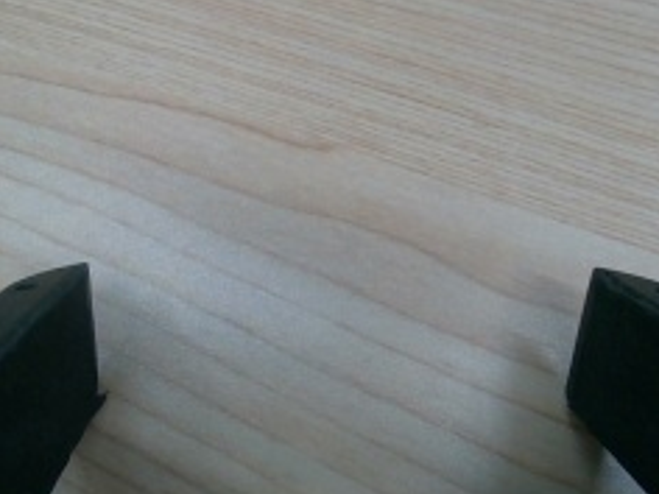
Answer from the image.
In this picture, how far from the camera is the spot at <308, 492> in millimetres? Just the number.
92
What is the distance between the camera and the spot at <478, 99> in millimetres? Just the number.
137
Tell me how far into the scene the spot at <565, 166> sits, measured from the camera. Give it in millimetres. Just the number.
129
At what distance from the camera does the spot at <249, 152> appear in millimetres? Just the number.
125
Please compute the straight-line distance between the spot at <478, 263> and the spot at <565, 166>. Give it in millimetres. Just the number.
31
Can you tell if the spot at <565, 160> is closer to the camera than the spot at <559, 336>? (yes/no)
no
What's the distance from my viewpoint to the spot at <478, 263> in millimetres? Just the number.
116
